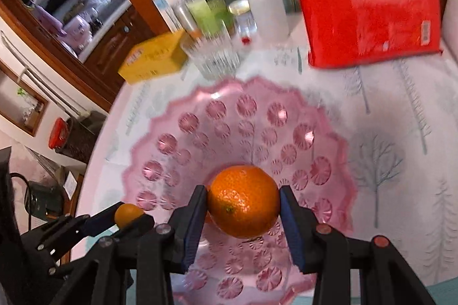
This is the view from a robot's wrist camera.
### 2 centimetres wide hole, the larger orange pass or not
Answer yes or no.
no

